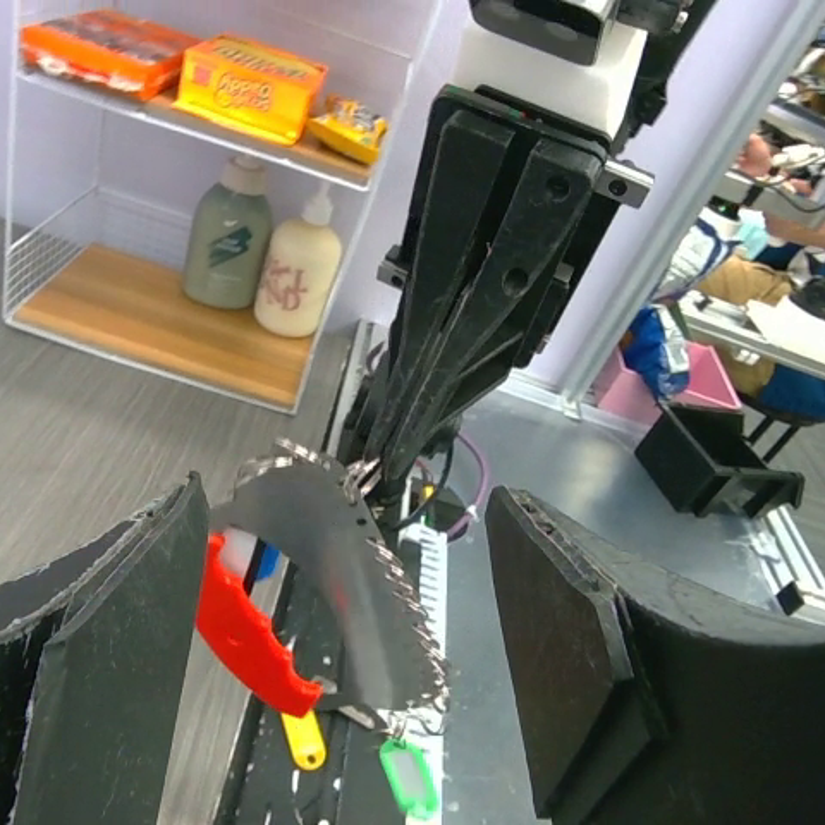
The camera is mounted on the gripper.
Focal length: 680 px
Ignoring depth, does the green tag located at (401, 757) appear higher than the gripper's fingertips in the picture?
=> no
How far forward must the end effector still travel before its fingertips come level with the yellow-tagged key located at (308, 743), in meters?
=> 0.03 meters
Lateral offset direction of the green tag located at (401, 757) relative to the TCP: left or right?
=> right
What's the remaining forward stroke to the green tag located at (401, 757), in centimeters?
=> 3 centimeters
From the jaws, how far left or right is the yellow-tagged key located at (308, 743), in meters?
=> left by 0.03 meters
